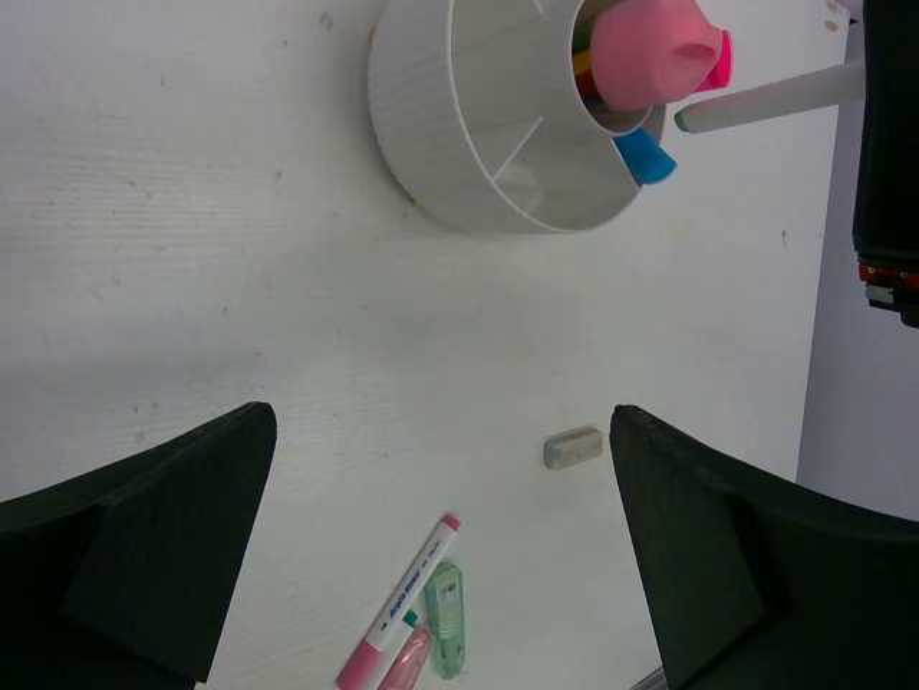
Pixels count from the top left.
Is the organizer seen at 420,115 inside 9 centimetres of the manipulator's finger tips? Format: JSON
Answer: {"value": false}
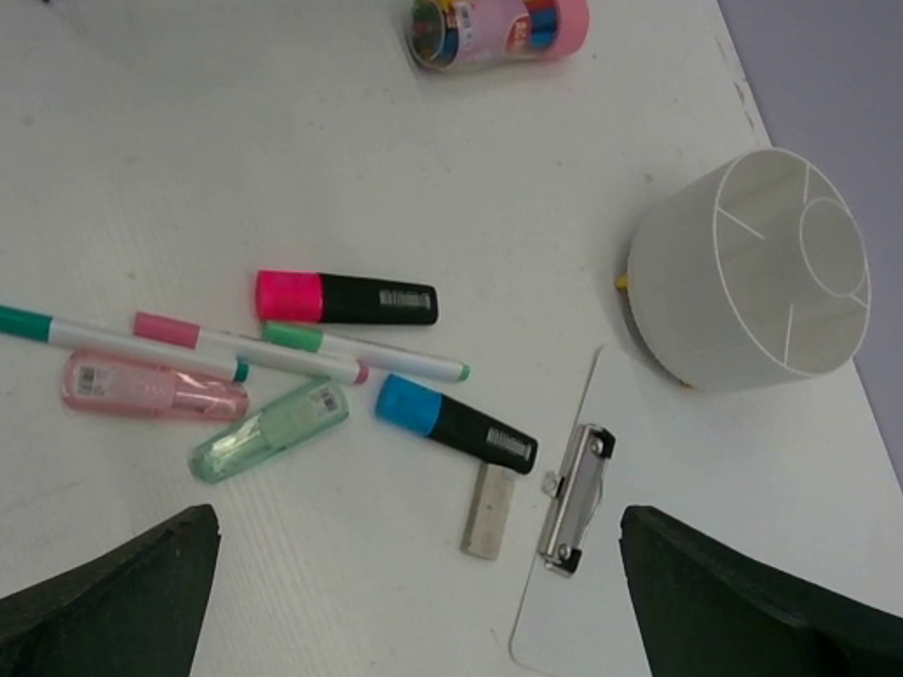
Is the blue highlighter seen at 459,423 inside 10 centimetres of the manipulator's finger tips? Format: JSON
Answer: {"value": false}
